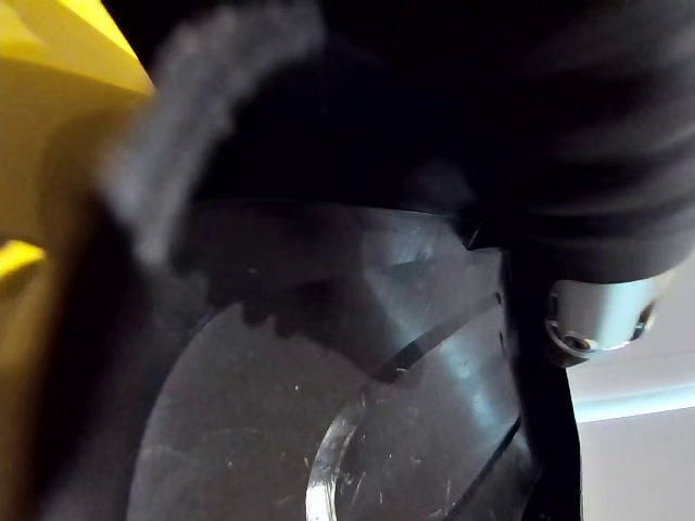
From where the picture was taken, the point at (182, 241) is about 0.07 m away.
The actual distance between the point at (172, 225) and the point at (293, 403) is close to 0.05 m.
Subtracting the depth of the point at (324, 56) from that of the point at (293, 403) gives 0.02 m.
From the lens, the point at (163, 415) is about 0.07 m away.
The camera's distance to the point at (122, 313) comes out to 0.07 m.
